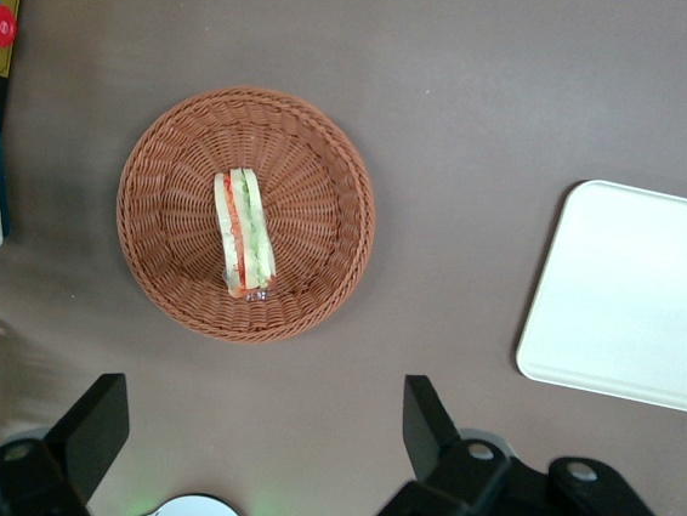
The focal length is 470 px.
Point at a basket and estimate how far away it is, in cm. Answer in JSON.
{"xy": [155, 217], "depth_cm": 57.8}
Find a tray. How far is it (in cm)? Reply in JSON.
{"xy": [594, 335], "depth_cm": 59.4}
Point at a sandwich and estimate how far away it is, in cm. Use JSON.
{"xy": [244, 233], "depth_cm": 50.8}
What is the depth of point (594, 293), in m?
0.584
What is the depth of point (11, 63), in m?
0.558
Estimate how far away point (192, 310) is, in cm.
57.4
